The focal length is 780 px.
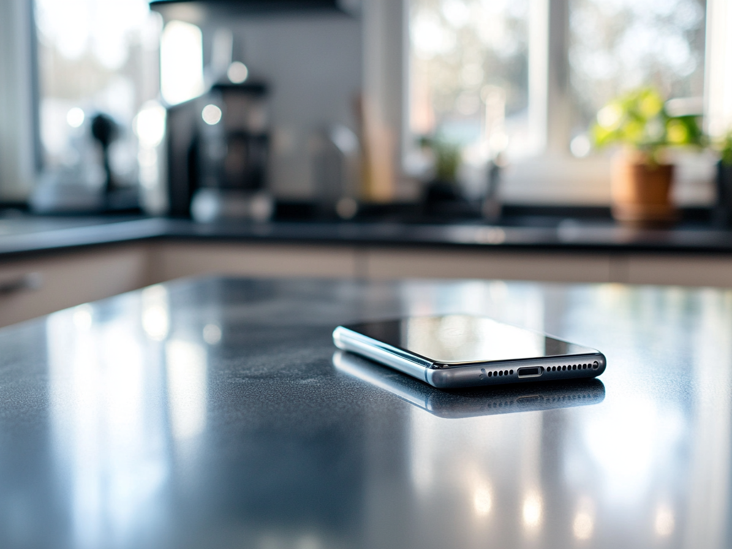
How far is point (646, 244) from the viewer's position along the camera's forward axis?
1.89 metres

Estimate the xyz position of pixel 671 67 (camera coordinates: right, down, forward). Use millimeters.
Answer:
(1014, -687, 2585)

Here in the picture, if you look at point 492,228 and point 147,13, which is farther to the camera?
point 147,13

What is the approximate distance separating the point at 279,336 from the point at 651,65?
2214 millimetres

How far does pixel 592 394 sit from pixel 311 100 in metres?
2.33

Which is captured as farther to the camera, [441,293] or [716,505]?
[441,293]

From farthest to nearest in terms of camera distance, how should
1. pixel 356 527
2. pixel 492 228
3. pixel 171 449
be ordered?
pixel 492 228
pixel 171 449
pixel 356 527

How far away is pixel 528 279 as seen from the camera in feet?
6.41

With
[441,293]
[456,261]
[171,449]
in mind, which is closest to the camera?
[171,449]

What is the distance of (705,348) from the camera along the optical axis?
767mm

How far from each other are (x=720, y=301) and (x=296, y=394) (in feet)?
2.37

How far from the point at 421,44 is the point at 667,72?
837 millimetres

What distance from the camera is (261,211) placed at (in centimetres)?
253

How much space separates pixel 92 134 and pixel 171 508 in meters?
2.31

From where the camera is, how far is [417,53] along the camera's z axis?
2.75 meters

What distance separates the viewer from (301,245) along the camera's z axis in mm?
2136

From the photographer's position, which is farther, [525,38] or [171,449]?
[525,38]

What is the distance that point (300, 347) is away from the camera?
0.76m

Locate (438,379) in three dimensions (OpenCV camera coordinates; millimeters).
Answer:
(55, 79, 587)

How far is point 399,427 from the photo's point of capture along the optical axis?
51 centimetres

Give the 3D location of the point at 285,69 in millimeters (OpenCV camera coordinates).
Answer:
(-291, -738, 2793)

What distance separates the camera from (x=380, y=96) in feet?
8.95

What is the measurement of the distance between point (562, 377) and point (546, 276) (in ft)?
4.49
